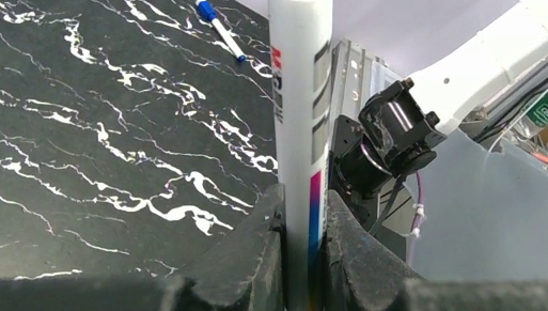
Q1. I want to know how far the point at x=44, y=16 is from the camera. Tell me briefly.
A1. The depth is 504 mm.

Q2. I want to know how far the point at x=522, y=153 is from the camera. Tell me briefly.
A2. The depth is 839 mm.

Q3. I want to know how far the point at x=471, y=51 is from the camera. Tell me briefly.
A3. The depth is 433 mm.

Q4. I want to know how far the point at x=384, y=273 is from the camera. Tell me briefly.
A4. The depth is 78 mm.

Q5. I want to know how far the point at x=225, y=73 is from the camera. Tell me briefly.
A5. The depth is 588 mm.

Q6. I want to know how far the point at x=216, y=223 is from the camera. Tell me briefly.
A6. The depth is 454 mm.

Q7. What distance separates the point at x=225, y=73 from the point at x=384, y=273? Tell me briefly.
A7. Approximately 531 mm.

